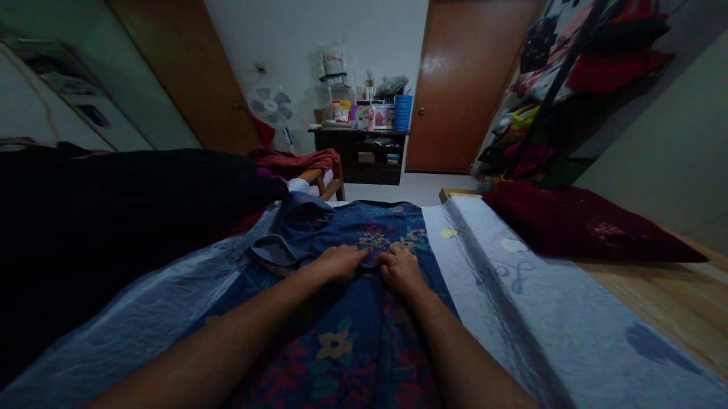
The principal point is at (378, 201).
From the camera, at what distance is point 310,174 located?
724 mm

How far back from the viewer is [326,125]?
1.554m

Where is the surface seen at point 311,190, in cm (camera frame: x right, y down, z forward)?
(-28.5, -6.1, 74.9)

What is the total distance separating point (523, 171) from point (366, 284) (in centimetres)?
138.4

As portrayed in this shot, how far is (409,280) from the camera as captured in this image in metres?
0.309

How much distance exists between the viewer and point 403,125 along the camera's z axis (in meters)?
1.543

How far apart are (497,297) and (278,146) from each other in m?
2.607

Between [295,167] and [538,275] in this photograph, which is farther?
[295,167]

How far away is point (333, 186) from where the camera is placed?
3.210 feet

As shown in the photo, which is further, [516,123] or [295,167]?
[516,123]

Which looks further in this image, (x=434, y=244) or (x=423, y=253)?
(x=434, y=244)

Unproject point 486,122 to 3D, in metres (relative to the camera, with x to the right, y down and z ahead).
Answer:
(1.225, -1.196, 2.007)

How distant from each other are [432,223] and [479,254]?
0.193m

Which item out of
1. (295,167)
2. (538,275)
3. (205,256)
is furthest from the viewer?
(295,167)

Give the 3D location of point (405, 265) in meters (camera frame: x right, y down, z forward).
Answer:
(0.051, 0.164, 0.338)

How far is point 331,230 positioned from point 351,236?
0.224ft

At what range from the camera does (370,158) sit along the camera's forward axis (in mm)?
1842

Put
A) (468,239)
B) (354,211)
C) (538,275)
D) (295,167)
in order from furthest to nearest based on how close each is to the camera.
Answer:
(295,167) > (354,211) > (468,239) > (538,275)

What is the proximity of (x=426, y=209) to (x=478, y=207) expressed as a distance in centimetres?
17.1

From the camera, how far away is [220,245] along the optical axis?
1.075 feet

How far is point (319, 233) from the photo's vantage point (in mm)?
477

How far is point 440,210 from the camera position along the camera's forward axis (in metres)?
0.642

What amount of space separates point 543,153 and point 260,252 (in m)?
1.657
